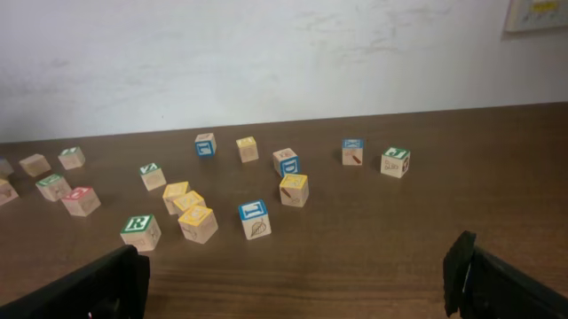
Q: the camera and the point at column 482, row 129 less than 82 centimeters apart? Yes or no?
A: Yes.
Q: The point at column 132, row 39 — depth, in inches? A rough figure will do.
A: 23 inches.
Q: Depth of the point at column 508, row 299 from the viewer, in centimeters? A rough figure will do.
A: 7 centimeters.
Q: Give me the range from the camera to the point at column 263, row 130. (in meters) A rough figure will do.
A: 0.61 meters.
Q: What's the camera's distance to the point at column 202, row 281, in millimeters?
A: 296 millimeters.
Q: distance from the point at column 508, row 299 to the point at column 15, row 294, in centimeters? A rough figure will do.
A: 43 centimeters.
